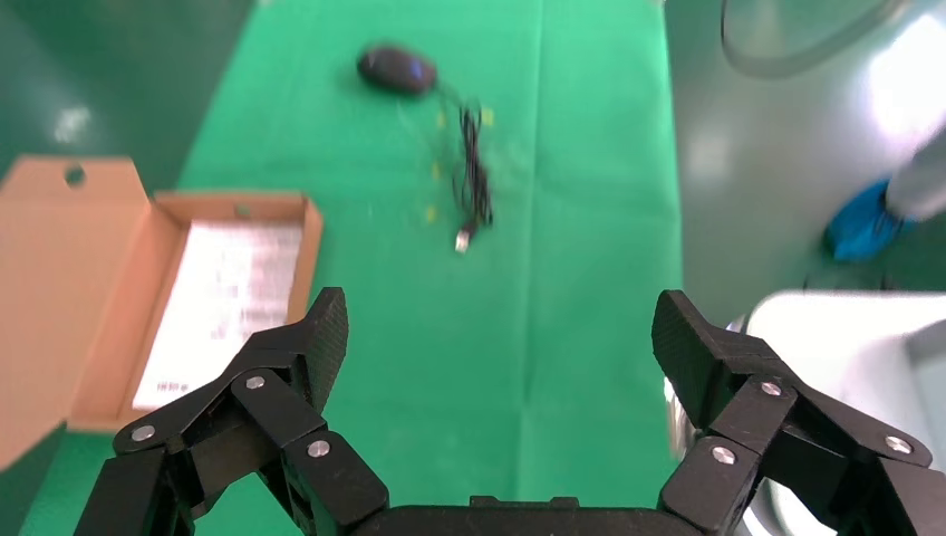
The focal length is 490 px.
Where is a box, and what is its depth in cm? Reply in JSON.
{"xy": [93, 239], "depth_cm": 50.2}
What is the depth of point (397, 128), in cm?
57.9
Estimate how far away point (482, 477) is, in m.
0.420
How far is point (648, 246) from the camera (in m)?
0.498
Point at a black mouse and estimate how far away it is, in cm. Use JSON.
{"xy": [395, 69], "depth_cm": 58.6}
